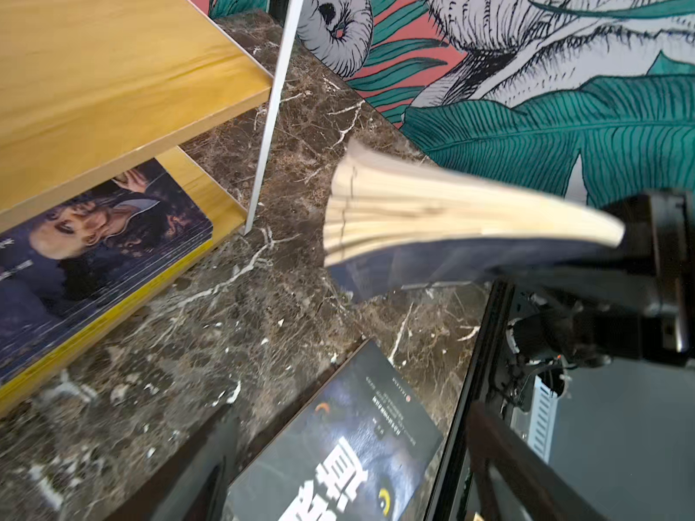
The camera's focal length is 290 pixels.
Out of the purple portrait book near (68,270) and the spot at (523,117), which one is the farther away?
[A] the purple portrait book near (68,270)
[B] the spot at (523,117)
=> B
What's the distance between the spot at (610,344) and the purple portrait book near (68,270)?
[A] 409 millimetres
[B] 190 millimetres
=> A
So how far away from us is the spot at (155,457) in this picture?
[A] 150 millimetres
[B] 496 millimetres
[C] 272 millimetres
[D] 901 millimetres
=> C
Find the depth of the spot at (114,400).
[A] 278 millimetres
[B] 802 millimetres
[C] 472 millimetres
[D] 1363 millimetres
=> A
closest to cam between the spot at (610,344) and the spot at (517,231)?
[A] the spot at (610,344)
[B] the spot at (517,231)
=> B
